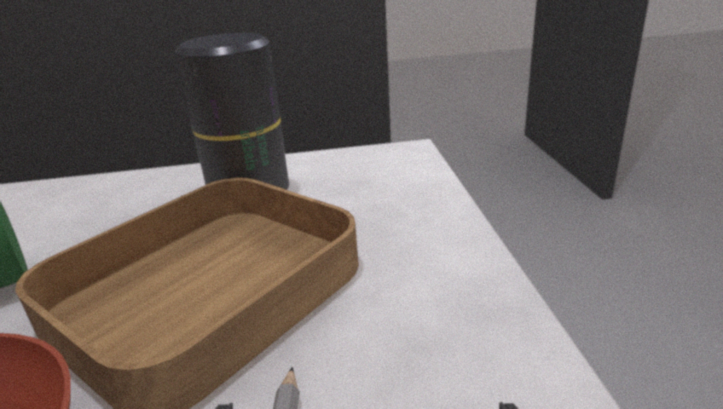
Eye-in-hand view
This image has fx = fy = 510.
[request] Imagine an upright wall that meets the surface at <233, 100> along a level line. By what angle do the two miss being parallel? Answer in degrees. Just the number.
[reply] 0
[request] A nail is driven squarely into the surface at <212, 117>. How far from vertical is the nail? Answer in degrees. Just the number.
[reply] 90
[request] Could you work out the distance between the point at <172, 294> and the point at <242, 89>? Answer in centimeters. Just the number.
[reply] 14.4
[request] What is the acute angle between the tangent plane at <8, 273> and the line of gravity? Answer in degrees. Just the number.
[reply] 22
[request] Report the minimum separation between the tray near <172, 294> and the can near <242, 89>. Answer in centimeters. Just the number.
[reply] 0.4
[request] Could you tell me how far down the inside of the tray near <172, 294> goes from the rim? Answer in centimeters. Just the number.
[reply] 2.7
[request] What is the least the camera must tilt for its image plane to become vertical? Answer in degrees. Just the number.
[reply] 28
